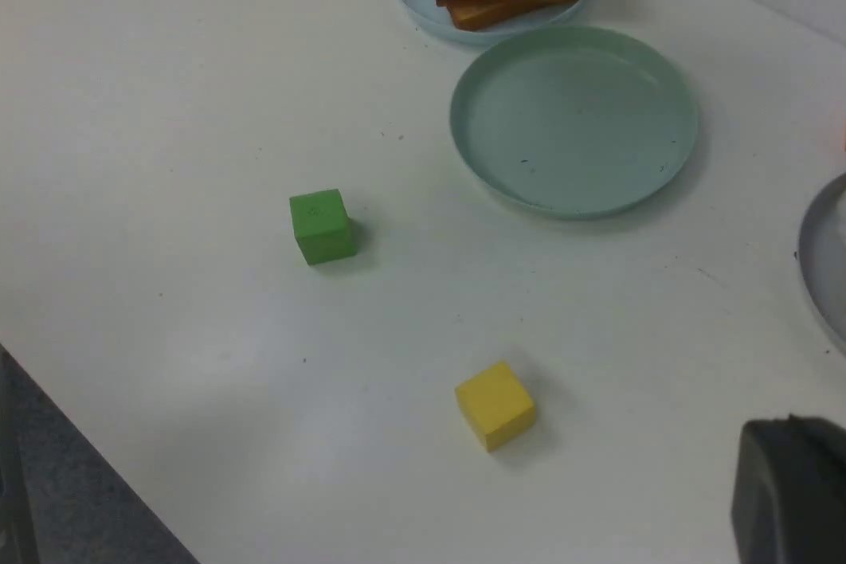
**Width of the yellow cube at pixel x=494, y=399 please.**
Approximately 3.8 centimeters

